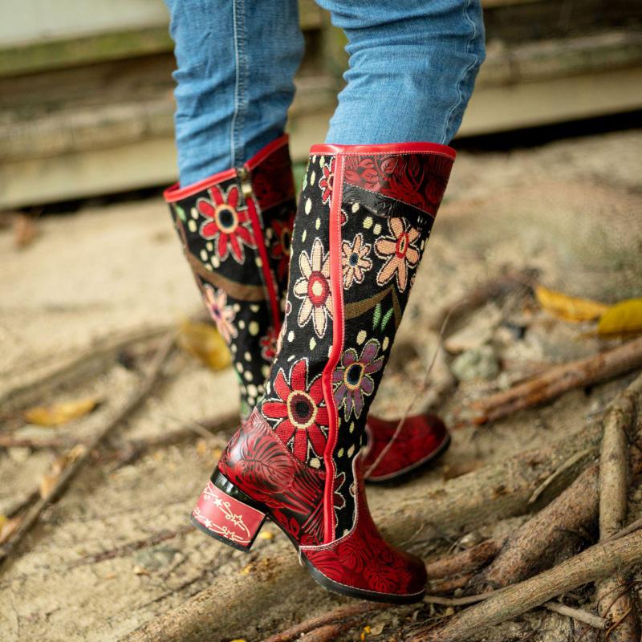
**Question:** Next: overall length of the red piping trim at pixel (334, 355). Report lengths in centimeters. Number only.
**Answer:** 34.6

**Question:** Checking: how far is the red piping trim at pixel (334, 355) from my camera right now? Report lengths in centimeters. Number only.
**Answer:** 97.7

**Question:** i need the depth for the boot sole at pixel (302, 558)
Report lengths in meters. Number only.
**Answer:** 1.056

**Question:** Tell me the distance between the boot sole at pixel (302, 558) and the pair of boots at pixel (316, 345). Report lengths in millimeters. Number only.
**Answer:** 221

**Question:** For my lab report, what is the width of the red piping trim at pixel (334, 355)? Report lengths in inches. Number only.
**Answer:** 0.3

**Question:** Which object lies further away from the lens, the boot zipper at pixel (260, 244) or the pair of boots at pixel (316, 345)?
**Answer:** boot zipper

